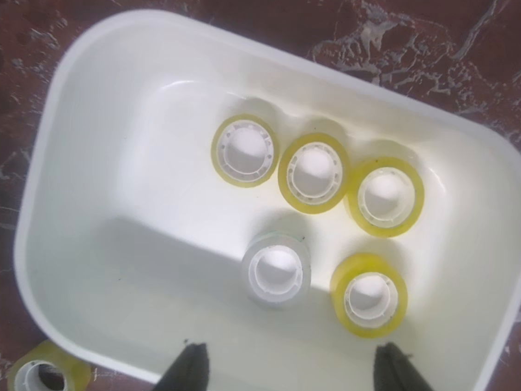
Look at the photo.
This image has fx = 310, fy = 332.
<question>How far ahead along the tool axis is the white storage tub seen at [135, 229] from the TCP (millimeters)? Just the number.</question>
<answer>114</answer>
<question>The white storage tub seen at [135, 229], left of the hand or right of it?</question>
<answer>left</answer>
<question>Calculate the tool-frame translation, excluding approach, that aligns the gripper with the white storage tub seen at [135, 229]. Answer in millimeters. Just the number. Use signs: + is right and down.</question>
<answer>(-107, 34)</answer>
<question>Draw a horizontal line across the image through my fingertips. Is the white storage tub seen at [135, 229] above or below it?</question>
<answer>above</answer>
